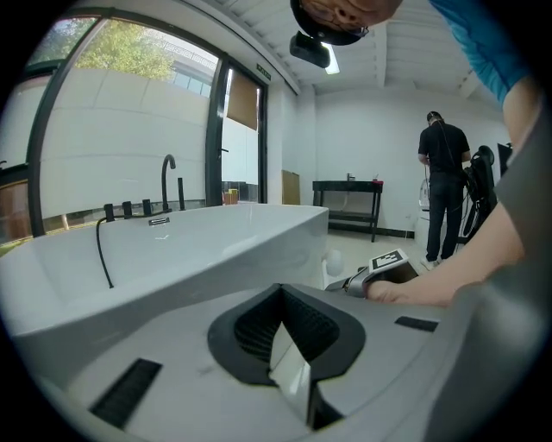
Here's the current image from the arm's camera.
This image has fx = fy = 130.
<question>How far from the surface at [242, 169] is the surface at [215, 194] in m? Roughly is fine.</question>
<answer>Approx. 0.6 meters</answer>
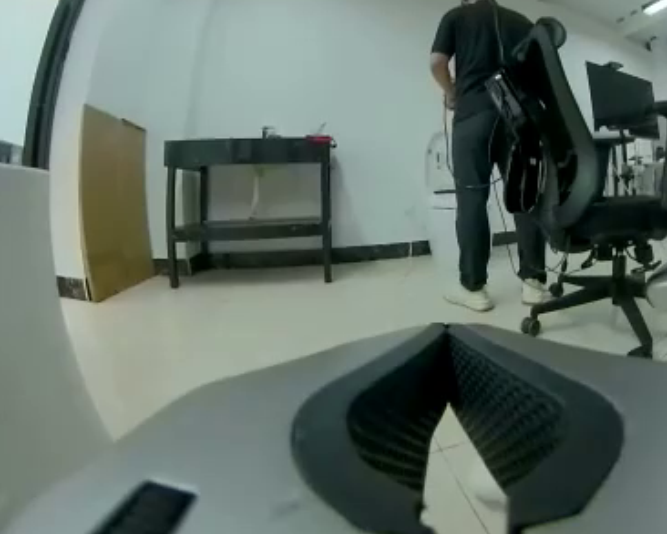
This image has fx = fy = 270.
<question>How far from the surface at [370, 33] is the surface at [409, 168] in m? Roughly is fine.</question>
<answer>Approx. 1.2 meters</answer>
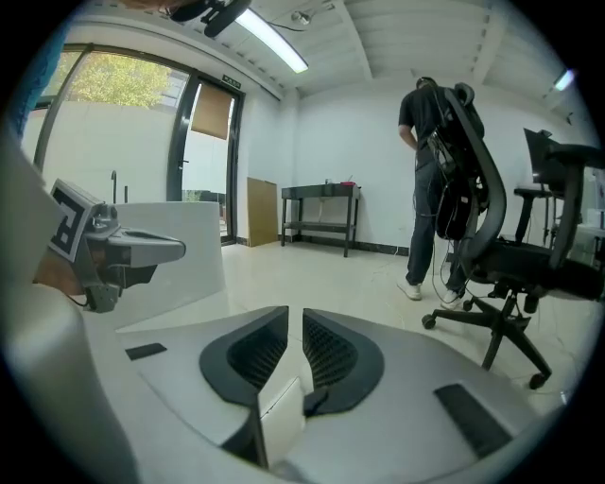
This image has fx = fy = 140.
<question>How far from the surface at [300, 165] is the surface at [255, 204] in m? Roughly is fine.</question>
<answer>Approx. 1.0 meters</answer>
